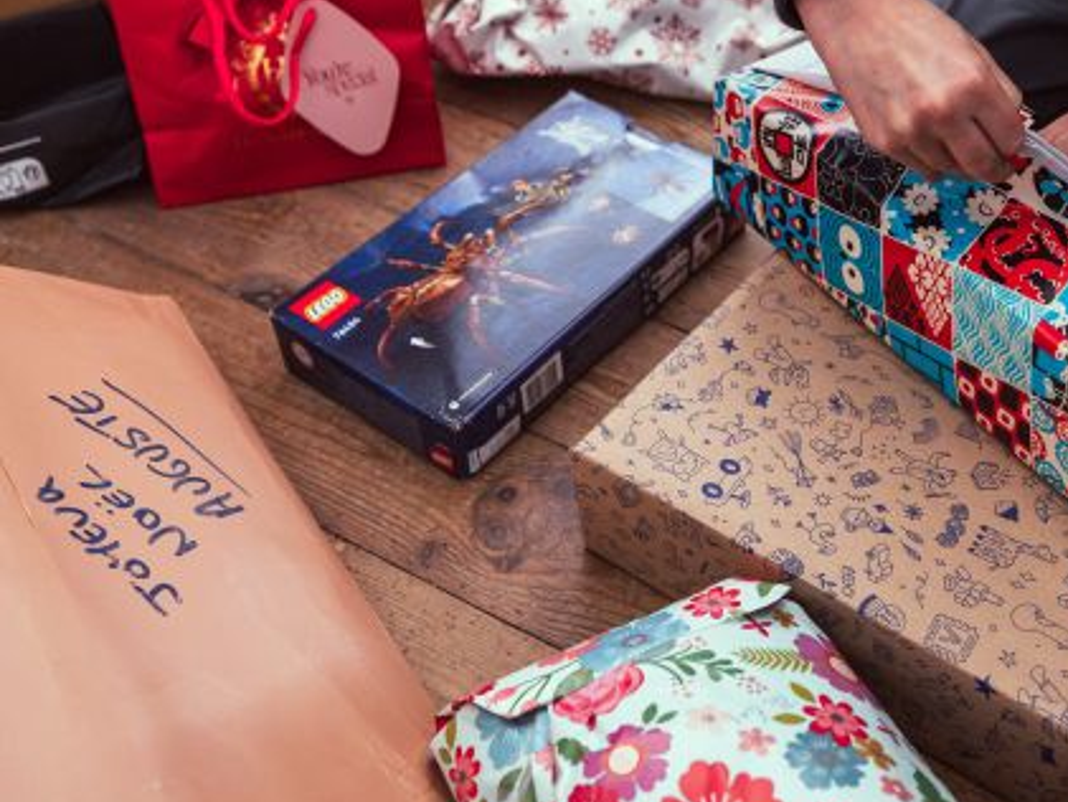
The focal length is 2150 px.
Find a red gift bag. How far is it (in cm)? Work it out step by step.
Pixel: (249, 49)
Edges: (123, 54), (427, 54)
Size in the image = 427 - 123 = 304 px
Real size ~ 19.9 cm
Depth = focal length * real size / size in the image = 2150 * 19.9 / 304 = 140.7 cm
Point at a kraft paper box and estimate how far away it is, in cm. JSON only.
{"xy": [919, 529], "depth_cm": 115.3}
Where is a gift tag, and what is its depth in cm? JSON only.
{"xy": [343, 77], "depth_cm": 143.6}
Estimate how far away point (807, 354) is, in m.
1.240
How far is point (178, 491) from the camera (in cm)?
116.6
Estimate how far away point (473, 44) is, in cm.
153.6
